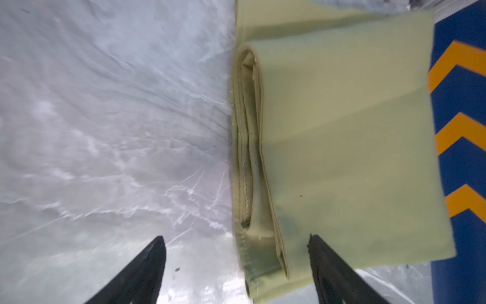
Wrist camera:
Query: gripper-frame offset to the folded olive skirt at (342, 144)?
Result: The arm brings its fingertips to the folded olive skirt at (342, 144) by translating the gripper 0.086 m to the right, 0.027 m up and 0.066 m forward.
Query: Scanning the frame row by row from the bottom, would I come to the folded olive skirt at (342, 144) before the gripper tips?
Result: No.
